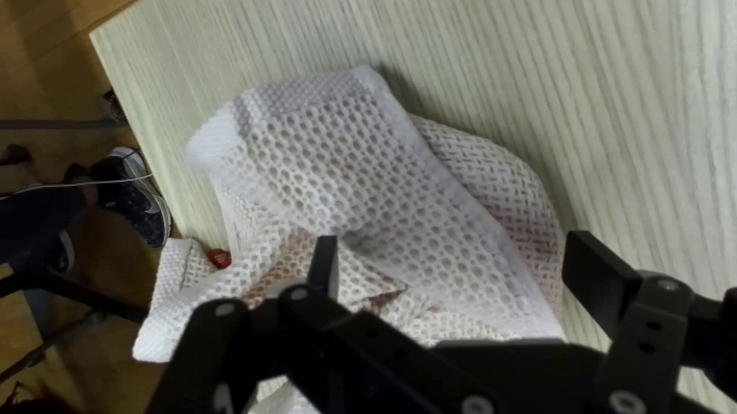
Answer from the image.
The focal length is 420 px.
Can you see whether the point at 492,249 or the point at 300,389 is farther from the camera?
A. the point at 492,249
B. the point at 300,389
A.
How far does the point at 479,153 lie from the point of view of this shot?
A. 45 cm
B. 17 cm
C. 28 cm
B.
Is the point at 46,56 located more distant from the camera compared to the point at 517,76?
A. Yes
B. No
A.
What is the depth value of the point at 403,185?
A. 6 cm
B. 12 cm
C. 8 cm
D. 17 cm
D.
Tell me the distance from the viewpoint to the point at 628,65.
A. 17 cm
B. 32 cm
A.
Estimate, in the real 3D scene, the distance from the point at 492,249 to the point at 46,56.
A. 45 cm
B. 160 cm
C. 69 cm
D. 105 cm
B.
